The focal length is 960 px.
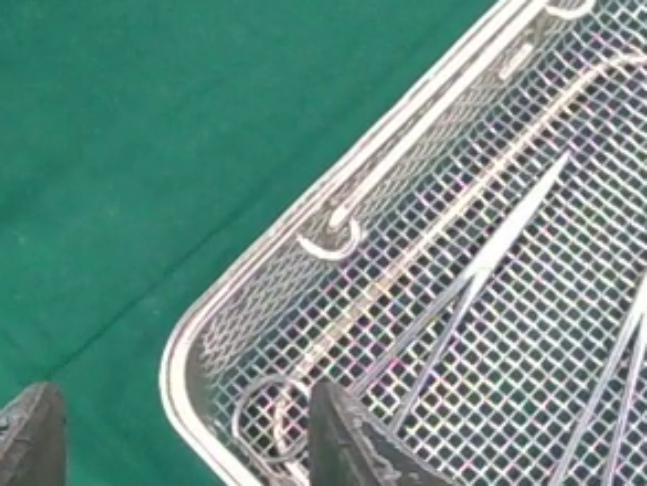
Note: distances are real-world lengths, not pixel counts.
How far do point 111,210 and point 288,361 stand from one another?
0.292 feet

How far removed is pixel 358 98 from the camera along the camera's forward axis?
37.4 centimetres

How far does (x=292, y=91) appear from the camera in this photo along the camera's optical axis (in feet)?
1.229

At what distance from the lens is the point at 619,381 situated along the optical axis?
329 millimetres

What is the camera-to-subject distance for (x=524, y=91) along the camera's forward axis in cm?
37.2

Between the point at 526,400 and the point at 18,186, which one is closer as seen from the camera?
the point at 526,400

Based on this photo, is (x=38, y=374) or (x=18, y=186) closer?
(x=38, y=374)

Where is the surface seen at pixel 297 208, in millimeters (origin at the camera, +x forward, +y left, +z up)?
(283, 9, 10)

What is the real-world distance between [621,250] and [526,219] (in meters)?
0.034

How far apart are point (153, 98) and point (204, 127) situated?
24 millimetres

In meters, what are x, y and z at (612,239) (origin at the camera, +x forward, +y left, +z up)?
(0.349, -0.100, 0.001)

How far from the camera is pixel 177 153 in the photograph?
0.364 m

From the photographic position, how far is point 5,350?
1.099ft

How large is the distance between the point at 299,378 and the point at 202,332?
0.222ft

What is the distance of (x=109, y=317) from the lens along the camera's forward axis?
1.114ft

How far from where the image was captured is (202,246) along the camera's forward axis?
0.350m

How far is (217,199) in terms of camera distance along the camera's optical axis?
1.172 ft

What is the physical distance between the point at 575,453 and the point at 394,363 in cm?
6.6

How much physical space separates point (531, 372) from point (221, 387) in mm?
105

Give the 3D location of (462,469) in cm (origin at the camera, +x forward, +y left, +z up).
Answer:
(31.8, -4.5, -7.4)
